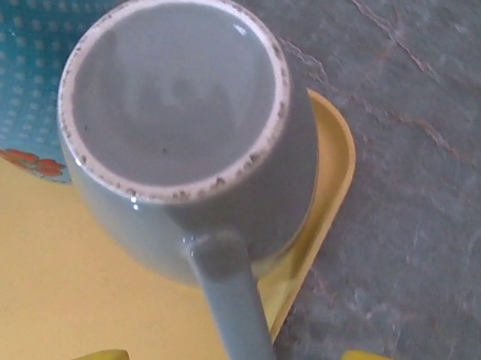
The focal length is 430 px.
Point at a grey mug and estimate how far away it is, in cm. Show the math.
Position in the image: (175, 91)
Edge pixels: (128, 250), (303, 91)
Size in pixels = sqrt((303 - 128)**2 + (250 - 91)**2) = 236 px
True size ~ 5.8 cm
Distance = focal length * true size / size in pixels = 430 * 5.8 / 236 = 10.6 cm
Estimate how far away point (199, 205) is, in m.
0.091
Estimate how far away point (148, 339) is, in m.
0.183
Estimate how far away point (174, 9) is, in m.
0.099
